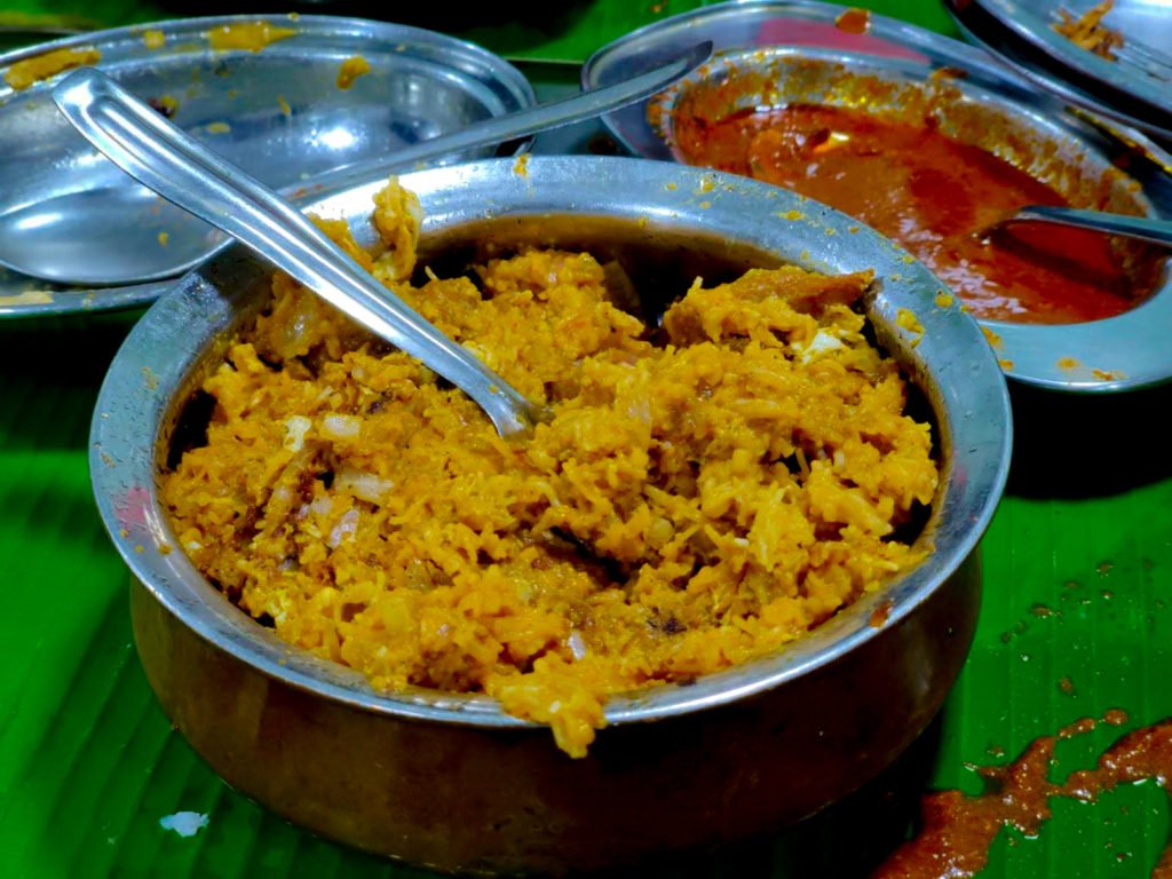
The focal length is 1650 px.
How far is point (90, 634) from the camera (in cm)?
30.5
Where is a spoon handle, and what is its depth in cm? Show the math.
Position in the image: (271, 234)
Opposite edges: (63, 82), (535, 420)
Apparent size = √((535 − 63)² + (420 − 82)²) = 581 px
Real size ≈ 9.5 cm
Distance = focal length × real size ÷ apparent size = 1650 × 9.5 ÷ 581 = 27.0 cm
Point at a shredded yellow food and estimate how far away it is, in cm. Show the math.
Position in the image: (567, 511)
Opposite edges: (167, 493), (935, 465)
Apparent size = √((935 − 167)² + (493 − 465)²) = 769 px
Real size ≈ 11.8 cm
Distance = focal length × real size ÷ apparent size = 1650 × 11.8 ÷ 769 = 25.3 cm
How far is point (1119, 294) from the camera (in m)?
0.36
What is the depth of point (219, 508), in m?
0.26
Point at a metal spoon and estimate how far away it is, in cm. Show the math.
Position in the image: (193, 242)
Opposite edges: (0, 259), (710, 54)
Apparent size = √((710 − 0)² + (259 − 54)²) = 739 px
Real size ≈ 16.8 cm
Distance = focal length × real size ÷ apparent size = 1650 × 16.8 ÷ 739 = 37.5 cm
